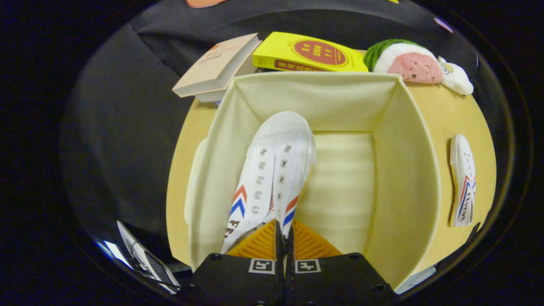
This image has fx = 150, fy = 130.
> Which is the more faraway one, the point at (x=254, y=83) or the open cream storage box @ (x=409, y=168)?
the point at (x=254, y=83)
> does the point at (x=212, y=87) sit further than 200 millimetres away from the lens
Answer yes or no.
yes
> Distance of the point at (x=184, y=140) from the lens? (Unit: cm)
about 37 centimetres
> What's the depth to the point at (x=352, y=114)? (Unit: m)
about 0.18 metres
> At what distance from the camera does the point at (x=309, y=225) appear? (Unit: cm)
about 21 centimetres
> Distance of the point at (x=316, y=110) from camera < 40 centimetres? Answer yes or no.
yes
